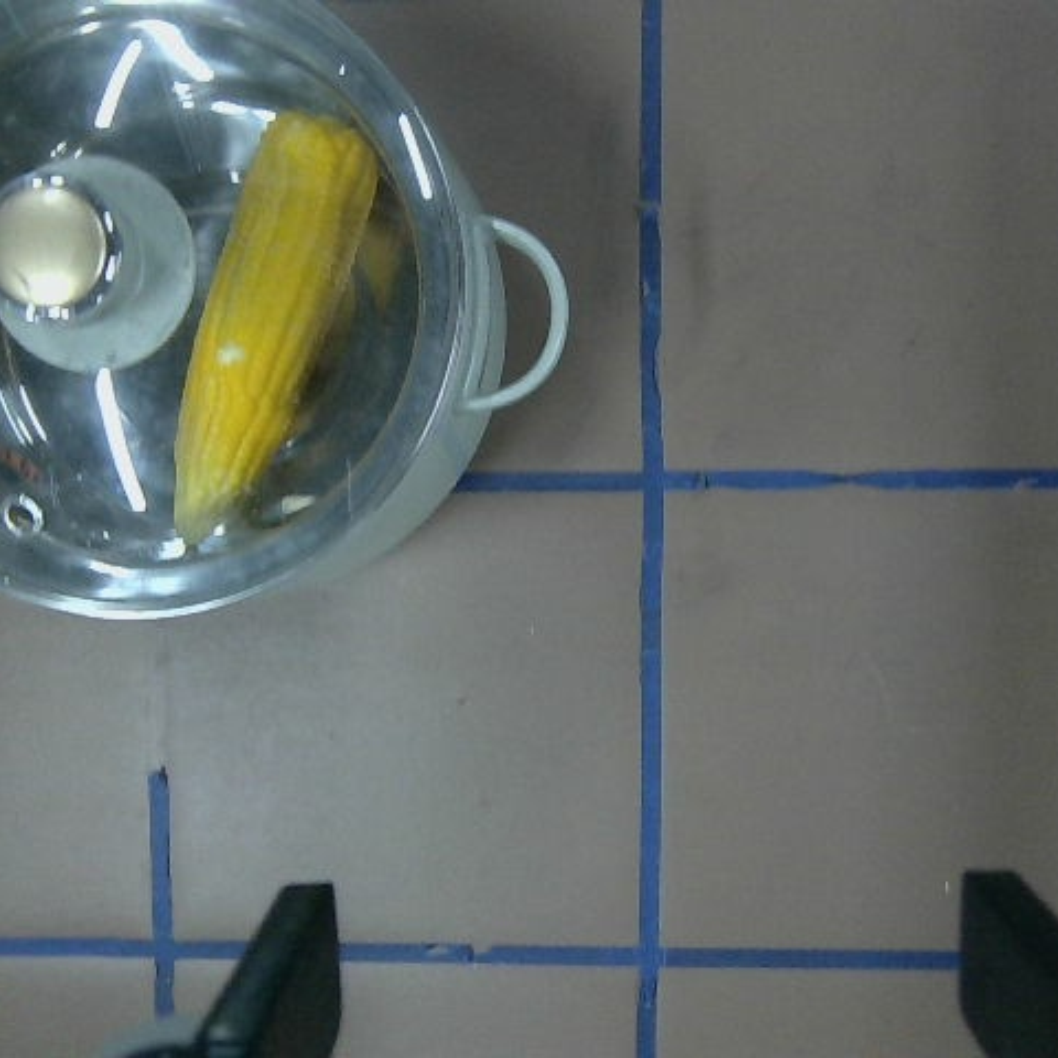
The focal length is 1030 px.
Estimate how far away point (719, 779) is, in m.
0.500
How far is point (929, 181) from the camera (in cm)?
48.1
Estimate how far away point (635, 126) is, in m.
0.486
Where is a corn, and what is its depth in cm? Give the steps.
Location: (309, 188)
Opposite edges: (204, 313), (319, 352)
Span in the image = √((319 − 204)² + (352 − 313)²) = 121 px
Actual span ≈ 4.6 cm
Distance from the camera = focal length × actual span / span in the image = 1030 × 4.6 / 121 = 39.2 cm
